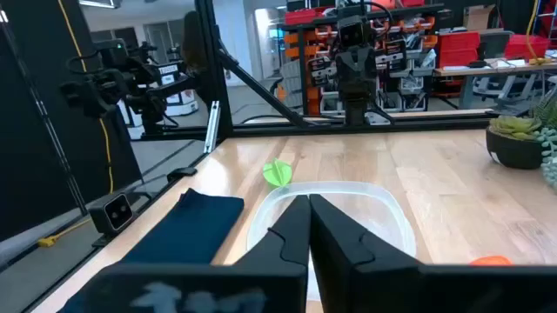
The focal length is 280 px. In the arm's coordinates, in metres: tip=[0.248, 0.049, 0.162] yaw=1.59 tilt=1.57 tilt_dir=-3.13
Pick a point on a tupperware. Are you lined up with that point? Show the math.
Tupperware: at (376, 216)
Spot straight below the gripper: below the image
Error right in the image ≈ 0.101 m
Error up in the image ≈ 0.225 m
Image right, in the arm's axes = (cos(yaw), sin(yaw)) = (cos(1.59), sin(1.59)) = (-0.019, 1.000)
Image up, in the arm's axes = (-sin(yaw), cos(yaw)) = (-1.000, -0.019)
Move = error right × image right + error up × image up = 0.101 × (-0.019, 1.000) + 0.225 × (-1.000, -0.019) = (-0.227, 0.097) m
New position = tip + move = (0.248, 0.049) + (-0.227, 0.097) = (0.021, 0.146) m
Distance to move = √((-0.227)² + 0.097²) = 0.247 m
Lined up (within 0.02 m)? 0.247 ≥ 0.02, so no
